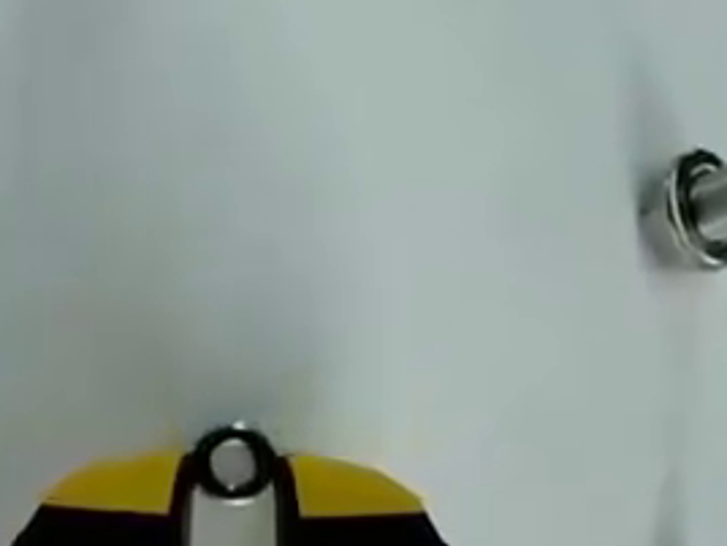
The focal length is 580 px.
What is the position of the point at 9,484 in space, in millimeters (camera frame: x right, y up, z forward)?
(-80, -54, 112)

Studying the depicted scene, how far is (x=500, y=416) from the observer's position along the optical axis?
5.59 inches

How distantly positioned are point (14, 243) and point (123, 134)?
0.039 metres

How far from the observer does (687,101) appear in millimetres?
178

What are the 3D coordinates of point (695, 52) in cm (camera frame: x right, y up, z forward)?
(13.4, 7.6, 18.5)

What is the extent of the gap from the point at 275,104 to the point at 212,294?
0.051 meters

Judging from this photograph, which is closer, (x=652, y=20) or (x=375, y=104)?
(x=375, y=104)

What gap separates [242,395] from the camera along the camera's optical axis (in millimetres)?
129

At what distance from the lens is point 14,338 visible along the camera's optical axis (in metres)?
0.118

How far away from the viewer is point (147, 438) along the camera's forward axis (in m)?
0.122

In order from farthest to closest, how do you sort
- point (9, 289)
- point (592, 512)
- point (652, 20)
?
point (652, 20)
point (592, 512)
point (9, 289)

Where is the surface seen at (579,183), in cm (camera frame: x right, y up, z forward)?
(6.4, 2.4, 15.9)

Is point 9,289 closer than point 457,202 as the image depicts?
Yes

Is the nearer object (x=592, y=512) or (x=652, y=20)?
(x=592, y=512)

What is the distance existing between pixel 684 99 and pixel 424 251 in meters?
0.120

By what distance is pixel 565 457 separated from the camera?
145 mm

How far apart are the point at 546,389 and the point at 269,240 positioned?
8.2cm

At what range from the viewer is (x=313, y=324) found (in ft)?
0.443

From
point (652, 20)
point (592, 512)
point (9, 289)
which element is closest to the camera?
point (9, 289)

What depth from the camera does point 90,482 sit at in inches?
3.42

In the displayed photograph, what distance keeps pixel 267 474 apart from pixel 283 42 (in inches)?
4.31

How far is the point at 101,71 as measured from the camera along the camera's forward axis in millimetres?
133

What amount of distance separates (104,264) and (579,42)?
6.21 inches
